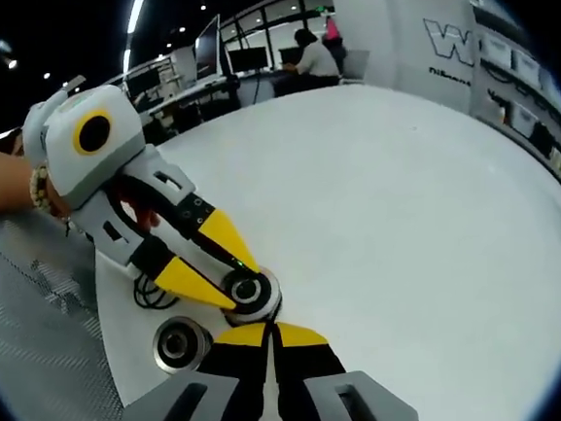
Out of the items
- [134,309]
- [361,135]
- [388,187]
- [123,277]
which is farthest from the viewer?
[361,135]

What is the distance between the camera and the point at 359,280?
0.135 metres

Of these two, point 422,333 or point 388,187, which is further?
point 388,187

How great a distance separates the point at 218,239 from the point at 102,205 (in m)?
0.086

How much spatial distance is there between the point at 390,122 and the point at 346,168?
24.8 centimetres

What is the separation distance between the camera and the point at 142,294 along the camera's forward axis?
0.462 ft

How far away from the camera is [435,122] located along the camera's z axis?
395mm

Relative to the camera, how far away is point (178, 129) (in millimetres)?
3059

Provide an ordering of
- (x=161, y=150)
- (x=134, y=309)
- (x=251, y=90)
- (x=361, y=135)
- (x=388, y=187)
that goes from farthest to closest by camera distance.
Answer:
(x=251, y=90), (x=161, y=150), (x=361, y=135), (x=388, y=187), (x=134, y=309)

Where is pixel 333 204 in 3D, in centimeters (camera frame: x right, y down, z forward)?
(5.3, -0.6, 19.9)

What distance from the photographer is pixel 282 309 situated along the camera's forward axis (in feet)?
0.417

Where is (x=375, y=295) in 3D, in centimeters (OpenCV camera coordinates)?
(6.7, 5.8, 12.4)

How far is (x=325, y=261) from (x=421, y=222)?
10.8cm

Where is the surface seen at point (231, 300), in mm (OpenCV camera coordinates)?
(-28, 52, 108)

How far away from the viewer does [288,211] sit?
0.200m

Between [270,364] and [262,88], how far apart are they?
214.0 cm

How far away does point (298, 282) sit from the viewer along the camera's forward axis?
0.141 meters

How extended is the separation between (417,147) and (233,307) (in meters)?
0.357

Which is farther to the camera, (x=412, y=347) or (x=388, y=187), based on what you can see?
(x=388, y=187)

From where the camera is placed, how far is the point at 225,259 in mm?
127

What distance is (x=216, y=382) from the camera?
0.048m

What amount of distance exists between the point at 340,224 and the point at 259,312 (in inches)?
4.22

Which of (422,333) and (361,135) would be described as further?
(361,135)
